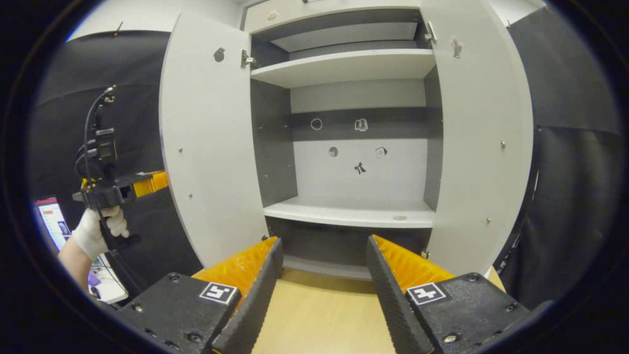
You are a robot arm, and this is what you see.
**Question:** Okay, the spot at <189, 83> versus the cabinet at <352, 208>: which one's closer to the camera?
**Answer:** The spot at <189, 83>.

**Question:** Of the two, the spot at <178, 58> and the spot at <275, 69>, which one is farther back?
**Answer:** The spot at <275, 69>.

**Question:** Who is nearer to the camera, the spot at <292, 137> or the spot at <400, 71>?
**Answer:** The spot at <400, 71>.

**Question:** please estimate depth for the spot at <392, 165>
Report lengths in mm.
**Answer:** 696 millimeters.

